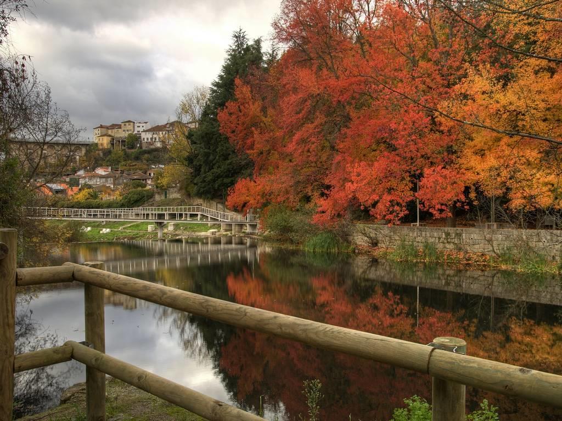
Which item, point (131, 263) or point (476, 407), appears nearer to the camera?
point (476, 407)

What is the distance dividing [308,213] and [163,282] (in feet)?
30.2

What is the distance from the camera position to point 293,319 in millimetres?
2082

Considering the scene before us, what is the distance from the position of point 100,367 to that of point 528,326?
859 centimetres

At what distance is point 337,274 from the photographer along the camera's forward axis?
15531mm

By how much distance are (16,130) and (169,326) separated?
5.06 metres

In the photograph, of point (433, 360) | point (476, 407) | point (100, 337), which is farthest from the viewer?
point (476, 407)

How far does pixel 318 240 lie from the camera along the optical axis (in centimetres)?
2106

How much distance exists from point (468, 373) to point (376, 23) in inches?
820

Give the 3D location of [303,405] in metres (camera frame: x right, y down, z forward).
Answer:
(0.29, 2.48, 5.93)

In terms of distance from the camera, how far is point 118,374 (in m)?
2.78

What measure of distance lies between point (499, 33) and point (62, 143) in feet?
31.5

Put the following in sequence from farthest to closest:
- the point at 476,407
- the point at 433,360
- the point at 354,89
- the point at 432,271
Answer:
1. the point at 354,89
2. the point at 432,271
3. the point at 476,407
4. the point at 433,360

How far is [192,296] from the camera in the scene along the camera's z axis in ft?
8.29

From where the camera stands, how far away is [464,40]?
16.6 m

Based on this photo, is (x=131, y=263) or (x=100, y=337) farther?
(x=131, y=263)

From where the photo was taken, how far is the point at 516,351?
24.9 feet

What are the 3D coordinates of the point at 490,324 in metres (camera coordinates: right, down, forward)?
(4.19, 2.27, 9.32)

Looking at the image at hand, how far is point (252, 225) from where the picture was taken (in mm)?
31906

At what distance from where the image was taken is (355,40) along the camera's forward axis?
22109 millimetres

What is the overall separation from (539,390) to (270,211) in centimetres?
2426

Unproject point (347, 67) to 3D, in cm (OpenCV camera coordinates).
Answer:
(271, -581, 1897)

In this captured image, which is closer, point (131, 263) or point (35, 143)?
point (35, 143)
